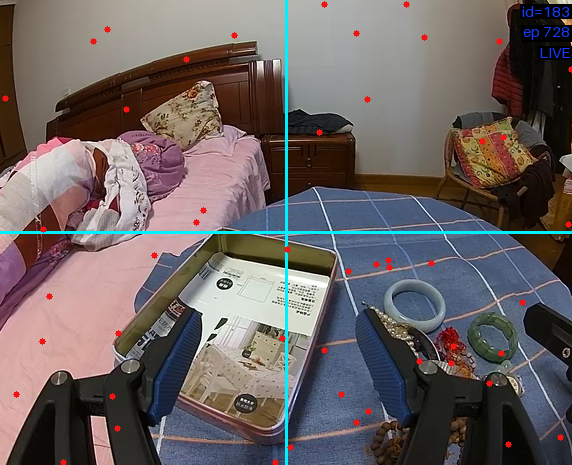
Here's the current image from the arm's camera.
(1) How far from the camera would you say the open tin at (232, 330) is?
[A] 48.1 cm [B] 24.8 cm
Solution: B
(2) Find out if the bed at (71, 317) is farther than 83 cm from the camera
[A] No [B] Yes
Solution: A
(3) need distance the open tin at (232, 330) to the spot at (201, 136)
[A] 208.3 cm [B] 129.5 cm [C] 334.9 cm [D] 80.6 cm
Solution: B
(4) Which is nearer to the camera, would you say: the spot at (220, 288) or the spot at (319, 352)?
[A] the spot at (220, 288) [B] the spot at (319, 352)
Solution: B
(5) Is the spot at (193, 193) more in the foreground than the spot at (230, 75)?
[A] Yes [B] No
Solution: A
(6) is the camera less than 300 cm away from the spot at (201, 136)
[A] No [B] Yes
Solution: B
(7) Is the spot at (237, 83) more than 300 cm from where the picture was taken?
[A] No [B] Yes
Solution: A
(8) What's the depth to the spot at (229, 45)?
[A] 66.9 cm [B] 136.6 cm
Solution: B
